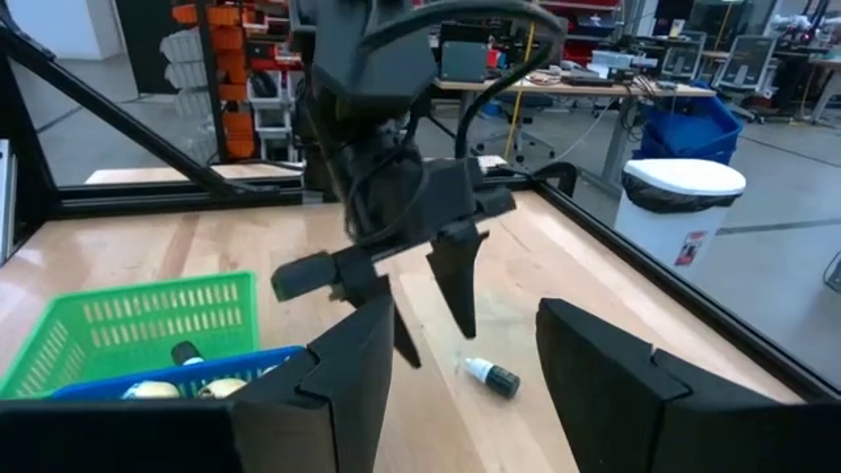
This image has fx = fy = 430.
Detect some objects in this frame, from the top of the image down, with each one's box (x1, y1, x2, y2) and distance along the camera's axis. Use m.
1. computer monitor: [661, 32, 706, 80], 5.443 m
2. office chair: [712, 35, 775, 124], 5.241 m
3. wooden desk: [430, 79, 716, 197], 3.107 m
4. blue plastic bin: [641, 97, 742, 164], 2.789 m
5. blue plastic basket: [632, 129, 735, 166], 2.952 m
6. white trash bin: [615, 159, 746, 280], 1.571 m
7. white round object: [624, 159, 746, 196], 1.586 m
8. wooden desk: [0, 193, 798, 473], 0.328 m
9. green plastic basket: [0, 272, 259, 398], 0.354 m
10. small black-capped bottle: [171, 342, 205, 365], 0.340 m
11. blue plastic basket: [51, 346, 304, 401], 0.280 m
12. small black-capped bottle: [464, 357, 520, 399], 0.349 m

